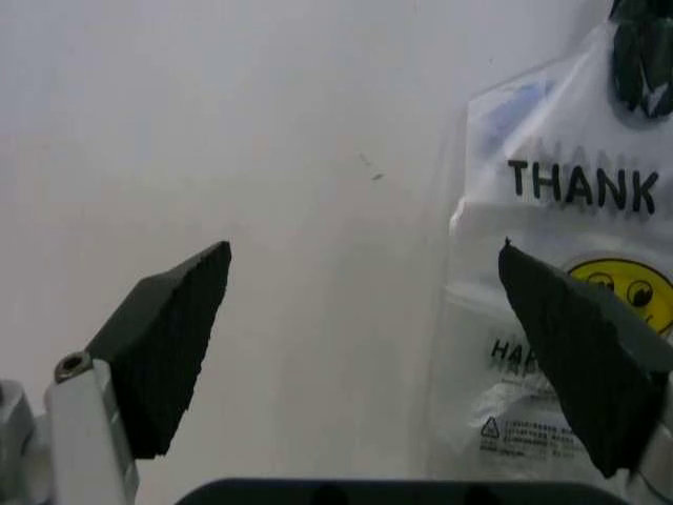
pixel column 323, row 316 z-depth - 40 centimeters.
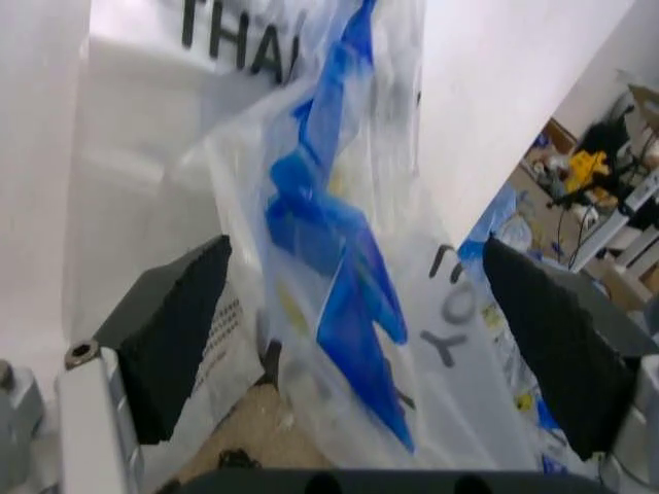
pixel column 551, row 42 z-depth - 46 centimeters.
